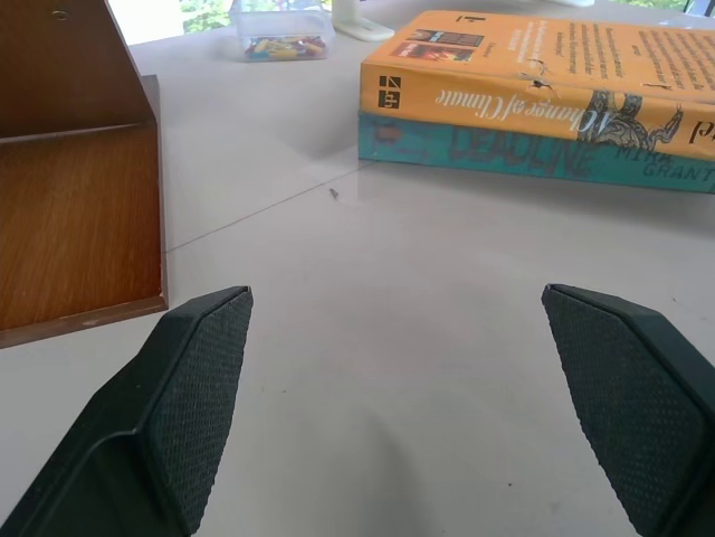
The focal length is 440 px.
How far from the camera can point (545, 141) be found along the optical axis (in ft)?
0.81

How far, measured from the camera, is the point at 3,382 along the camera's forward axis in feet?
0.54

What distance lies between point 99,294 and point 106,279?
0.01 m

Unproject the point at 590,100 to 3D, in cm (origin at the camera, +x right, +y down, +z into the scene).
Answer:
(12.0, -8.8, 22.5)

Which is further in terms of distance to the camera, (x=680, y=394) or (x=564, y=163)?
(x=564, y=163)

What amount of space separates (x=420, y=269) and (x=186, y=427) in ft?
0.51

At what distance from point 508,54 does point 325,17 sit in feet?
0.84

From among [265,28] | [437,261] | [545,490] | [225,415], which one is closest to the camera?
[225,415]

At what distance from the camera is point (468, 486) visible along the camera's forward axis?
134 mm

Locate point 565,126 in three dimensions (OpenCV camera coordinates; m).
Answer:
(0.112, -0.077, 0.235)

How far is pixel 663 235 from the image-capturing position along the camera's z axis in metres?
0.23

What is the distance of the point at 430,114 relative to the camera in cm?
25.1

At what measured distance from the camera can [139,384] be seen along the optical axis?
0.06 meters

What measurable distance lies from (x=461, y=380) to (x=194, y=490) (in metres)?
0.11

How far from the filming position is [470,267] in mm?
210

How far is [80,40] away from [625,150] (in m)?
0.30

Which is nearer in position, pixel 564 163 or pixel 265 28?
pixel 564 163

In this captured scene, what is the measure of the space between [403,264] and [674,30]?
0.29 m

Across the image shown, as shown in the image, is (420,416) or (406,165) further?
(406,165)

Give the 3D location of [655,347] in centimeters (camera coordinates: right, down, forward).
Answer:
(4.6, 1.2, 6.7)

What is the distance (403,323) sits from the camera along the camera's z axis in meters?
0.18

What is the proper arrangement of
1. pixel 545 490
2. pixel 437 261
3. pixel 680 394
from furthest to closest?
1. pixel 437 261
2. pixel 545 490
3. pixel 680 394

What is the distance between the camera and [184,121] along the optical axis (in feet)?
1.10
